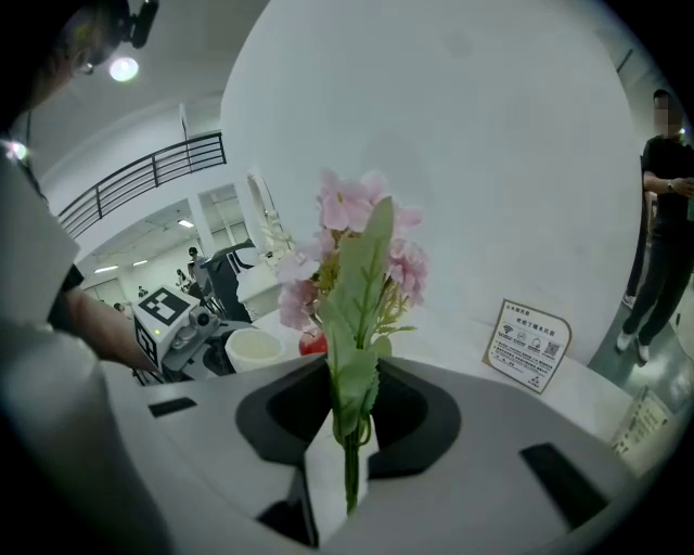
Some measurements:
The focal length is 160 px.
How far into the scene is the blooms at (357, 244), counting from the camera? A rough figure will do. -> 87 mm
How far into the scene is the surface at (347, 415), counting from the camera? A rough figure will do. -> 84 mm
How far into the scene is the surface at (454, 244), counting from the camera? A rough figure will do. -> 298 mm
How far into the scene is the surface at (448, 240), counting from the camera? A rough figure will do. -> 305 mm
